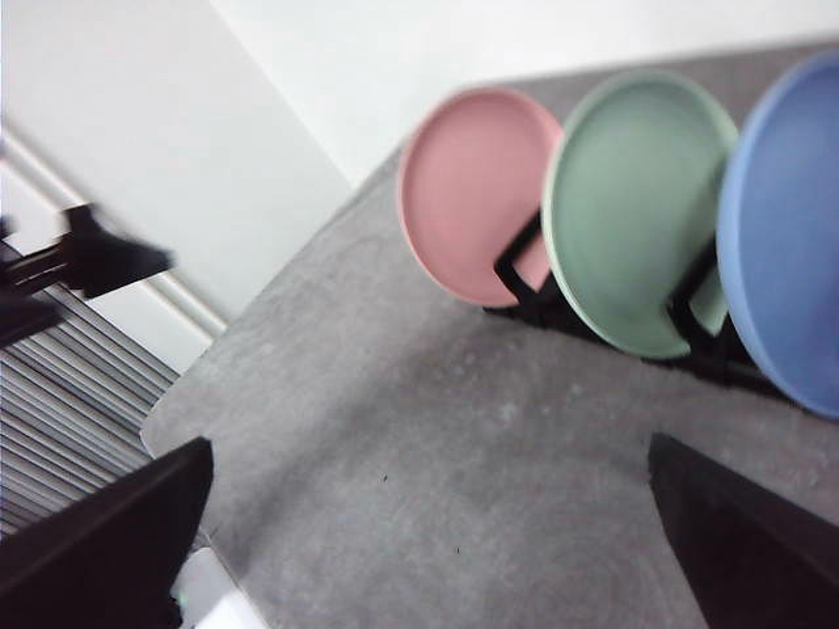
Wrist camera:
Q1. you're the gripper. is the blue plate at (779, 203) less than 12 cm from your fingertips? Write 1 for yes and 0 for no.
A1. 0

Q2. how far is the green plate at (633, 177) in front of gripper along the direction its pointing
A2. The green plate at (633, 177) is 0.323 m ahead.

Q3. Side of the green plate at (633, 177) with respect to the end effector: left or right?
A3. I'd say right.

